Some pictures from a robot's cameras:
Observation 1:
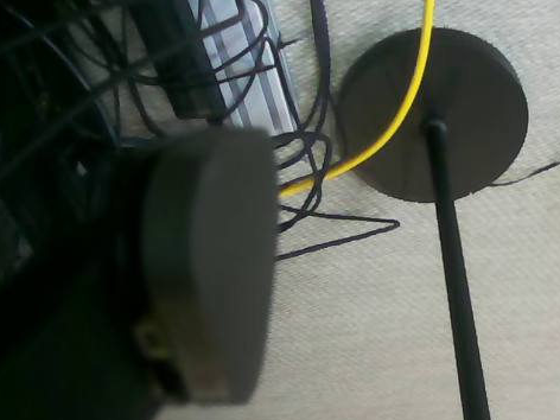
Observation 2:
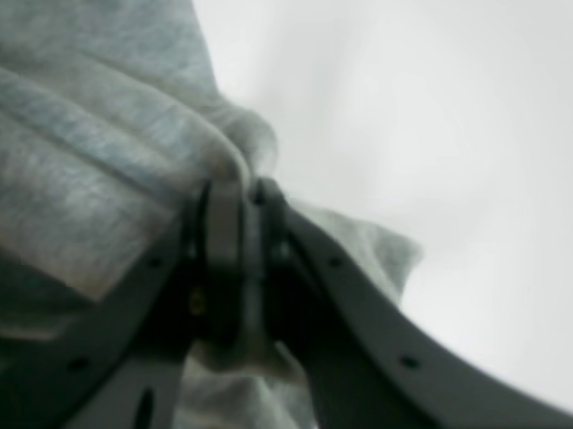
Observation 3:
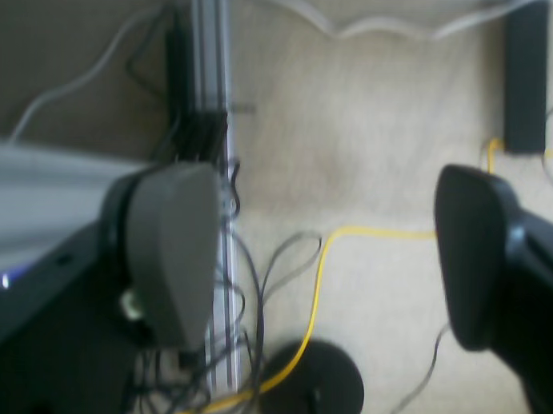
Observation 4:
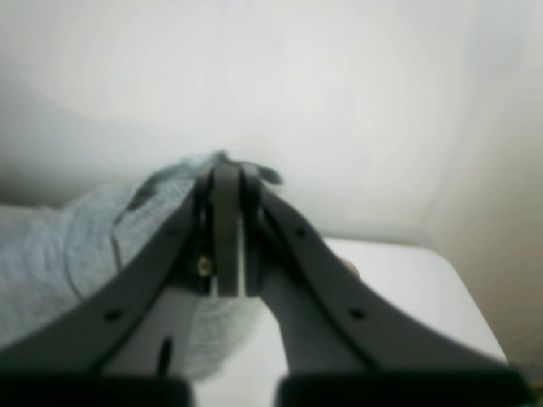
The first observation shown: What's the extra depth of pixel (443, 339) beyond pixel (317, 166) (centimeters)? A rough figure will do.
25

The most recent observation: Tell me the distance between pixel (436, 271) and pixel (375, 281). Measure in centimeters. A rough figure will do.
14

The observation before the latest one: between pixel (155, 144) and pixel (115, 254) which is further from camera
pixel (155, 144)

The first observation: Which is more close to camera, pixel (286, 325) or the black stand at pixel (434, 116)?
black stand at pixel (434, 116)

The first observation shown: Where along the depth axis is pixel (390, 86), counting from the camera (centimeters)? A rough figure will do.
68

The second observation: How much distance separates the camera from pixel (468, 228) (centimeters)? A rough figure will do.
23

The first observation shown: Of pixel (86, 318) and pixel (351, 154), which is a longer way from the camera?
pixel (351, 154)

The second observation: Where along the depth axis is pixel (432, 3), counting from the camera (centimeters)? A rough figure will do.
24

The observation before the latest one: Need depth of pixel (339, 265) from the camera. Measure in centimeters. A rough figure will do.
89

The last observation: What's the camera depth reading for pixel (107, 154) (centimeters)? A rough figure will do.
53

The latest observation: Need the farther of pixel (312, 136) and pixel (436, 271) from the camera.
pixel (436, 271)

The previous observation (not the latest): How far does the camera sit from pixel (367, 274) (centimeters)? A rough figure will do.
89

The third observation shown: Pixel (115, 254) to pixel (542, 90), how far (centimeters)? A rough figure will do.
99

